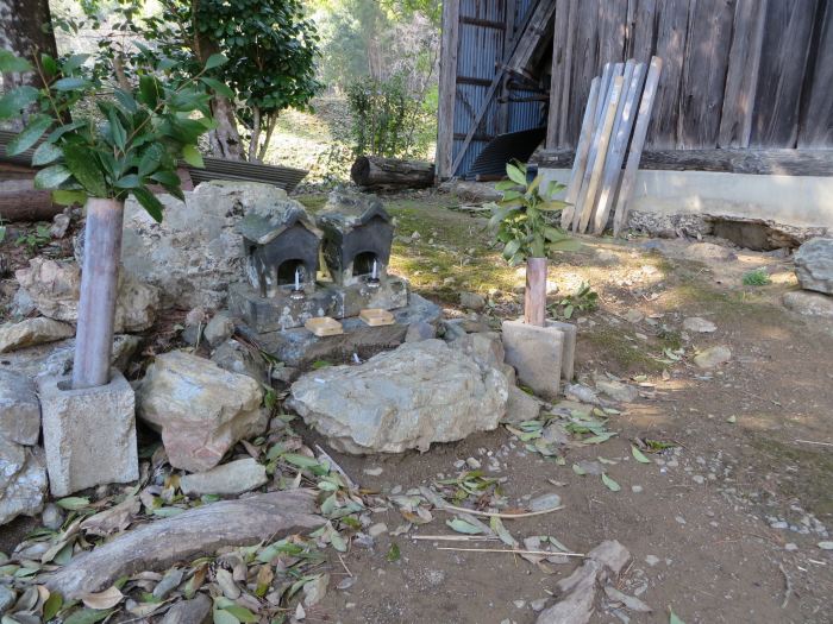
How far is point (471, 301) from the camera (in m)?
4.39
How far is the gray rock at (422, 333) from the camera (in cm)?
349.6
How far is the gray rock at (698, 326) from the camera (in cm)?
419.1
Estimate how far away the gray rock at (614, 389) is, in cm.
340.2
